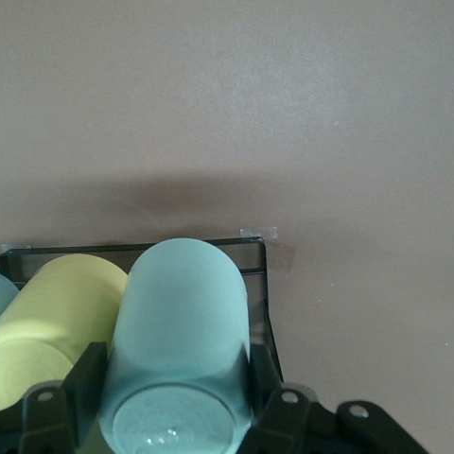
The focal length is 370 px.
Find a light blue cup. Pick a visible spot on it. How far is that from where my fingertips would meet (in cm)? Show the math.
Where the fingertips would meet: pixel (180, 361), depth ~ 16.4 cm
Light blue cup: pixel (174, 397), depth ~ 12.4 cm
Forward = object depth - fingertip depth = 12.4 - 16.4 = -4.0 cm
Right of the fingertips ~ 0.0 cm
Down from the fingertips ~ -0.2 cm
Straight-line distance = sqrt(forward**2 + right**2 + down**2) = sqrt((-4.0)**2 + 0.0**2 + (-0.2)**2) = 4.0 cm
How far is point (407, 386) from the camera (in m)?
0.33
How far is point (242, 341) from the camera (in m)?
0.15
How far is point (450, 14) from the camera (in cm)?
26.0
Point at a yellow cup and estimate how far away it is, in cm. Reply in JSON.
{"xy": [64, 309], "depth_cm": 17.4}
